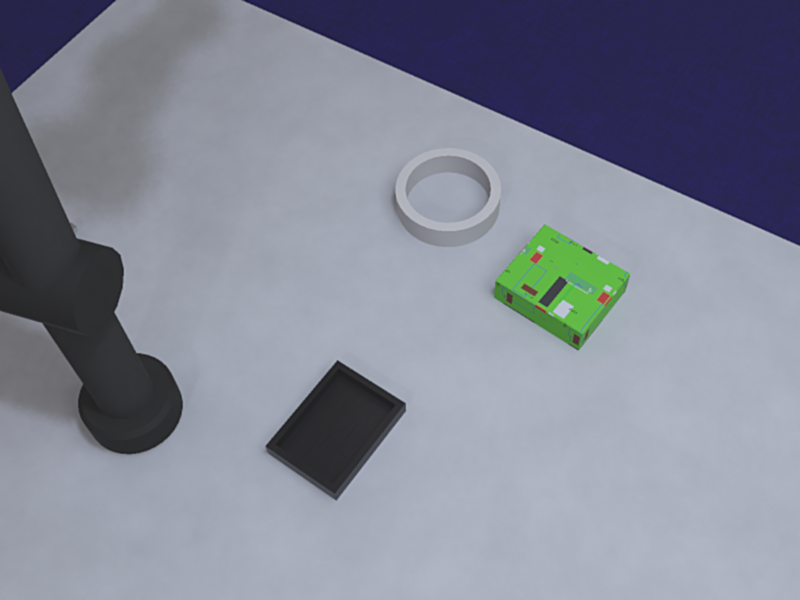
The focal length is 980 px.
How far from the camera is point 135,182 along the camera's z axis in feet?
3.014

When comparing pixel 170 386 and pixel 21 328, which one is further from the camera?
pixel 21 328

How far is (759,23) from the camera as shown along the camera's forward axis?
6.281 ft

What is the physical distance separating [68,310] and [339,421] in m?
0.255

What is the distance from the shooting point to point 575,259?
0.821m

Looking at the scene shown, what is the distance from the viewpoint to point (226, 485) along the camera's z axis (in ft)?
2.478

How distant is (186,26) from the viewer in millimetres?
1028

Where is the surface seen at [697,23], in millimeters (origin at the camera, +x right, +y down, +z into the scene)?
(584, -543, 1921)

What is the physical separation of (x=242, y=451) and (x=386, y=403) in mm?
119

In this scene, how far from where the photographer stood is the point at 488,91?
1.844 meters

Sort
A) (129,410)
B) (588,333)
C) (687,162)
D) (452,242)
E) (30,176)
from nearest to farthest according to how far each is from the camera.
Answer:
(30,176) → (129,410) → (588,333) → (452,242) → (687,162)

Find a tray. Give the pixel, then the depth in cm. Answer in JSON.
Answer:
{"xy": [336, 429], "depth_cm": 77.4}

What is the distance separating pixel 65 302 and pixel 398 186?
0.360 metres

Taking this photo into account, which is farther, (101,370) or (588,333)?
(588,333)

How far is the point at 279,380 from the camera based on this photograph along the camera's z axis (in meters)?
0.802

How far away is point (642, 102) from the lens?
181.6 cm

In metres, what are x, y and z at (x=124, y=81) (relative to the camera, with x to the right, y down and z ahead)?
(-0.278, -0.221, 0.989)

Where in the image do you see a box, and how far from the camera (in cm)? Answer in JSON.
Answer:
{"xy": [561, 286], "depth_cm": 80.7}

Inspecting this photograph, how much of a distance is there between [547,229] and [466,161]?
4.22 inches
